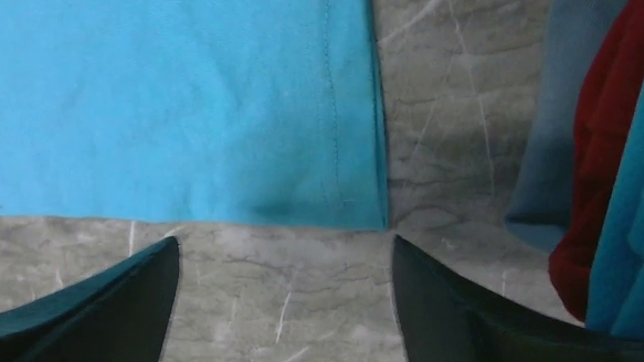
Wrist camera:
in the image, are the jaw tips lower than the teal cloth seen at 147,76 yes
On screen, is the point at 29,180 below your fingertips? no
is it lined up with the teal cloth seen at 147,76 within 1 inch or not no
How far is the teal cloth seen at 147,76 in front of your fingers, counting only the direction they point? about 5.4 centimeters
